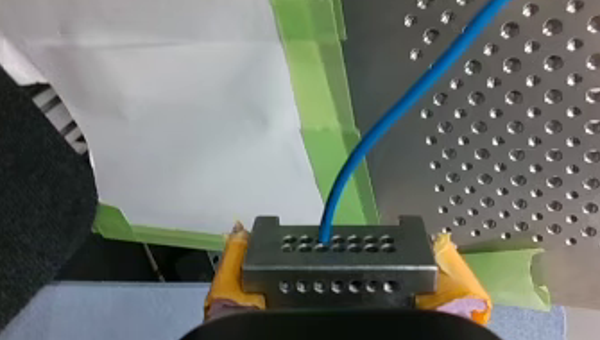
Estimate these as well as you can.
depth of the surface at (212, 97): 392 mm
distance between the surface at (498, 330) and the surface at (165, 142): 316 mm
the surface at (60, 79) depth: 489 mm
